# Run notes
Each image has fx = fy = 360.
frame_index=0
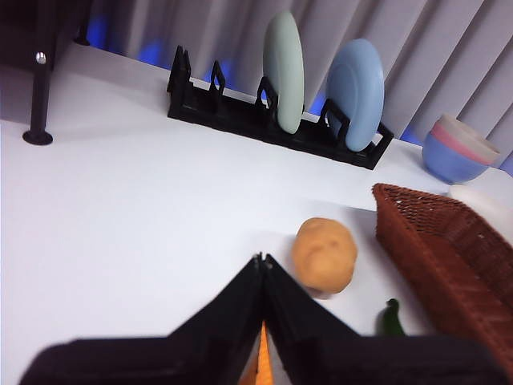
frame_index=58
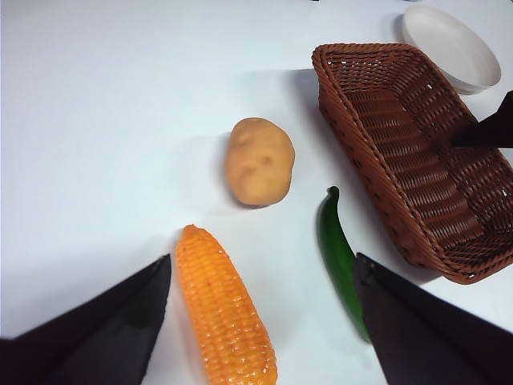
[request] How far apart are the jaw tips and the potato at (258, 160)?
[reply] Roughly 0.183 m.
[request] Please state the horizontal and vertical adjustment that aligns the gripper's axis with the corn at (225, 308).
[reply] Adjust 0.024 m to the left and 0.084 m down.
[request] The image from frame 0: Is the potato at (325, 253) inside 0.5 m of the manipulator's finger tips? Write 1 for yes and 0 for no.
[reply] 1
